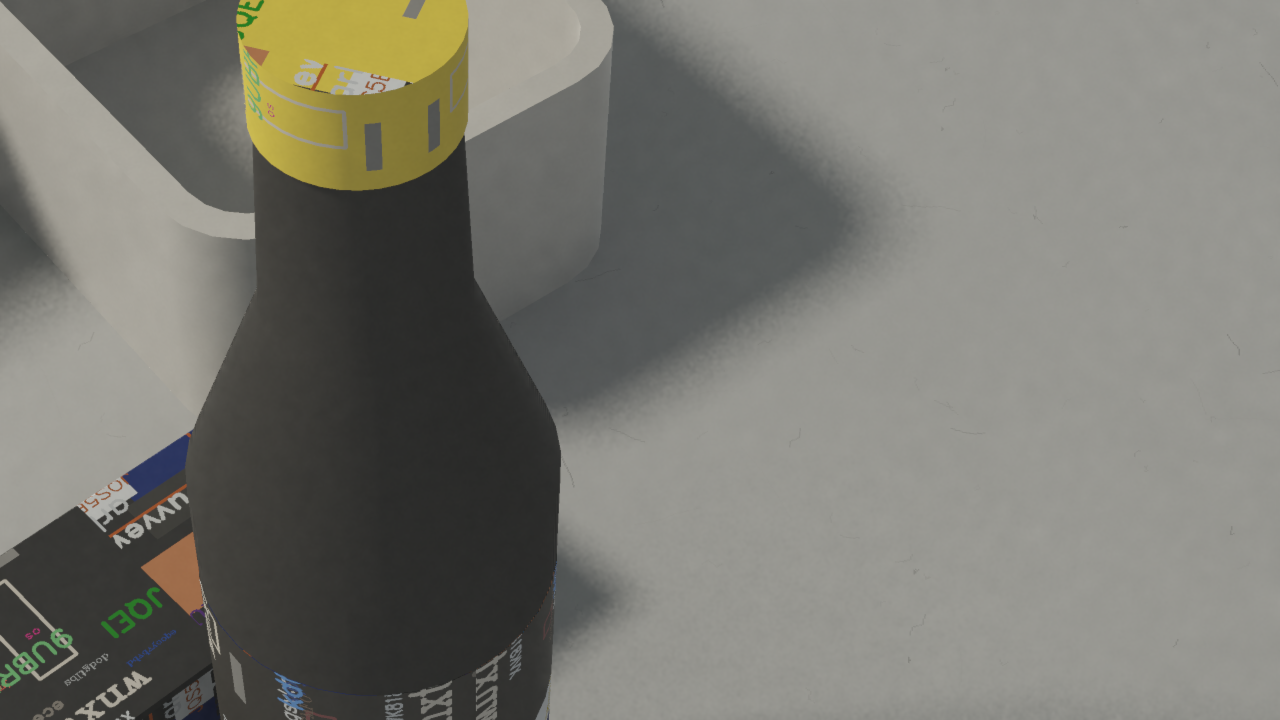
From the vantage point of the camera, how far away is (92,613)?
46.5 cm

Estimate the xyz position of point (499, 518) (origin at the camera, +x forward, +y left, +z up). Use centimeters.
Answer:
(35.4, 2.2, -2.4)

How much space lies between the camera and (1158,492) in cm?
55.2

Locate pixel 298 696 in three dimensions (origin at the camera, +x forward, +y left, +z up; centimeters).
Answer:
(37.3, 5.5, -5.4)

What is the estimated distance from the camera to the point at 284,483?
1.124 feet

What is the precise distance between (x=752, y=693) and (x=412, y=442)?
19.0 centimetres

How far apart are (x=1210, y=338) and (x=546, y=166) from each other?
0.176m

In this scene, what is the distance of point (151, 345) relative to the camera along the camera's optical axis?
1.804 ft

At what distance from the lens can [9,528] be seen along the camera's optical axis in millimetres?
526

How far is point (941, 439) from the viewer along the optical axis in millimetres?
559

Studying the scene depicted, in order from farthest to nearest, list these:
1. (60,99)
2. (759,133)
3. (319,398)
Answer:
(759,133), (60,99), (319,398)

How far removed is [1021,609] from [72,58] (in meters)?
0.293

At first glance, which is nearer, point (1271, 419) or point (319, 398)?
point (319, 398)

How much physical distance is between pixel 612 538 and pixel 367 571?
190 mm

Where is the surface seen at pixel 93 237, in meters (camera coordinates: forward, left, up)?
(0.545, 0.129, 0.029)

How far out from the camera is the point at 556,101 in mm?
533

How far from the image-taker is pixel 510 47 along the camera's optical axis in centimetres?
58.4

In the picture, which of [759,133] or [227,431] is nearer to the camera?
[227,431]

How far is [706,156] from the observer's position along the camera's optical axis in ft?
2.028

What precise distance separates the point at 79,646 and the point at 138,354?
11.8 cm

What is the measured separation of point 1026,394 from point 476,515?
25.1cm

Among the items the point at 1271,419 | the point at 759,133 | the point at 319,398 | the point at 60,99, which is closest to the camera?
the point at 319,398
